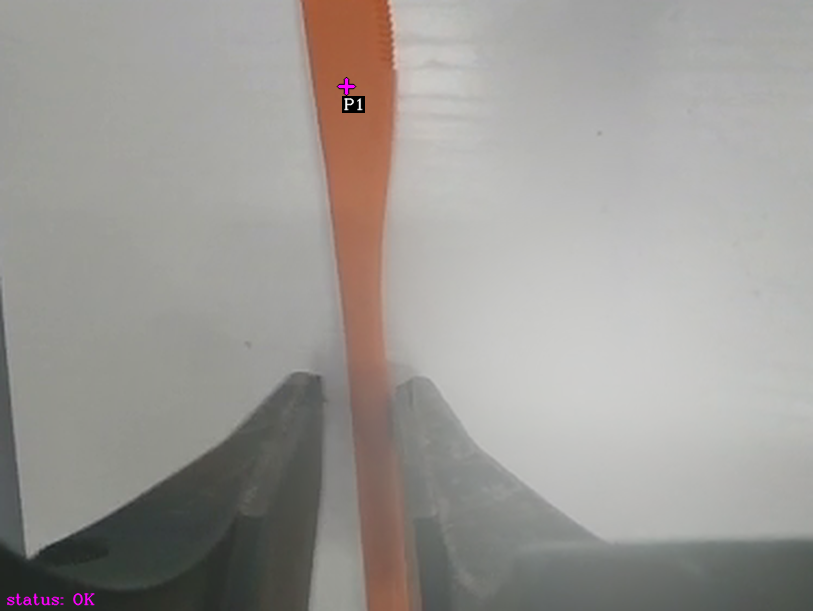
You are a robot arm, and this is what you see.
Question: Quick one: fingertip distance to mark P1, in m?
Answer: Estimated at 0.051 m.

